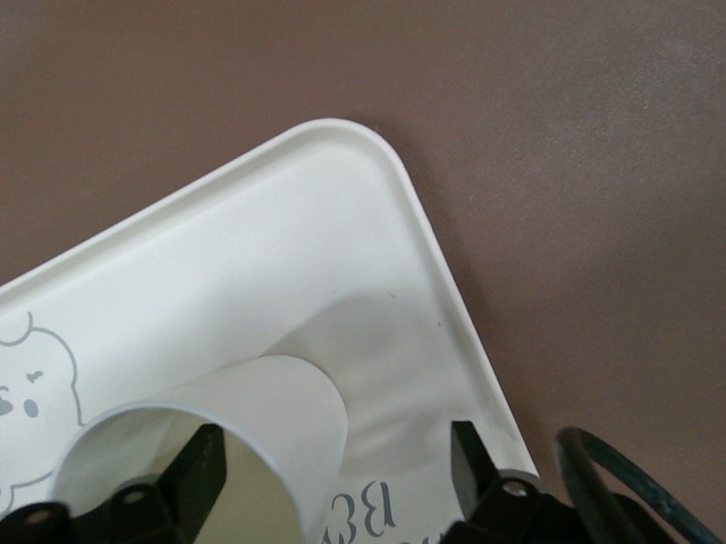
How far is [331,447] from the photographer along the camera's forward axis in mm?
158

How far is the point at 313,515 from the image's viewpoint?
0.396 feet

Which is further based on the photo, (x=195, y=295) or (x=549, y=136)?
(x=195, y=295)

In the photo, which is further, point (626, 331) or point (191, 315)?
point (191, 315)

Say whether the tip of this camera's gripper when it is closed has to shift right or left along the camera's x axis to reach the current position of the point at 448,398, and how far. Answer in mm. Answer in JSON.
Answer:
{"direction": "right", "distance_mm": 45}

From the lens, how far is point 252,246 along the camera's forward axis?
0.625ft

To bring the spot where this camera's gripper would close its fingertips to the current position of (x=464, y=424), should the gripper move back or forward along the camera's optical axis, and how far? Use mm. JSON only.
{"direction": "back", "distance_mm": 18}

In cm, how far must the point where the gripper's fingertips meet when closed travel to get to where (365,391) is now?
2.7

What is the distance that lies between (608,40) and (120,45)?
205 mm

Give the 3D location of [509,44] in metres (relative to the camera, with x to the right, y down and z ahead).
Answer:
(0.055, -0.088, 0.167)

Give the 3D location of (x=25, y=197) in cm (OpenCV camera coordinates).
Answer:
(-16.7, -3.8, 21.4)

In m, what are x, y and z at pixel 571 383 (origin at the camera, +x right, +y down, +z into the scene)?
(0.081, 0.044, 0.173)

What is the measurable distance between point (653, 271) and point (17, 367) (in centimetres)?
29.5

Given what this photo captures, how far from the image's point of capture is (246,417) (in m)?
0.12

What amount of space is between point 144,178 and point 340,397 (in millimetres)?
134

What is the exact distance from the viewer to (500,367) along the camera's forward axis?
17.8cm

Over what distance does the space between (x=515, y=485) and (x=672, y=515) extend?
0.10m

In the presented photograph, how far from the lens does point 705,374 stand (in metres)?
0.16

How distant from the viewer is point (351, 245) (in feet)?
0.60

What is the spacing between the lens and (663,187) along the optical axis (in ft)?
0.53

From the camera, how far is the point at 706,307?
0.16m

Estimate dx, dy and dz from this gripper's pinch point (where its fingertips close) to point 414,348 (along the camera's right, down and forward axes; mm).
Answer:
(31, -29, 17)

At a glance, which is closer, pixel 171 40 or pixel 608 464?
pixel 608 464

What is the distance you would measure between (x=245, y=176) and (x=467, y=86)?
0.319 ft

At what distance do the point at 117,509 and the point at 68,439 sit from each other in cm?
15.2
